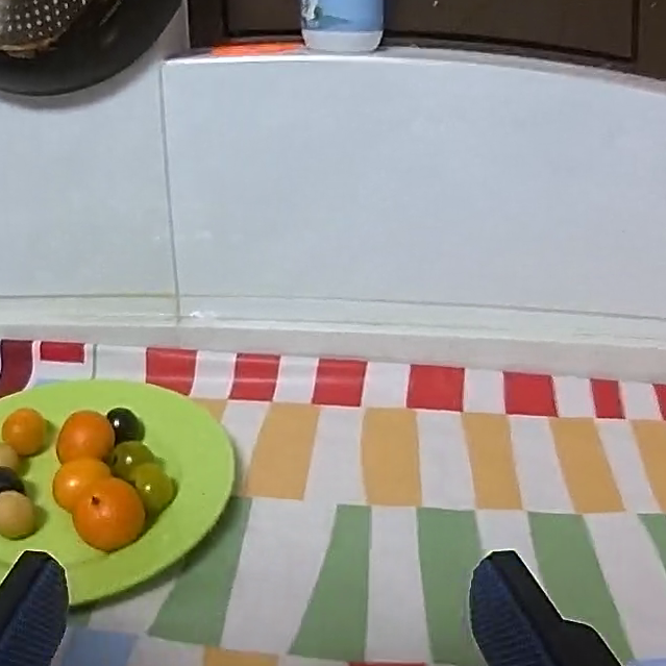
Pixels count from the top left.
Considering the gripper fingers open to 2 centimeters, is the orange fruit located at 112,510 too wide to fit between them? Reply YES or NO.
YES

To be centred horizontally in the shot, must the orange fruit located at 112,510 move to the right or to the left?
right

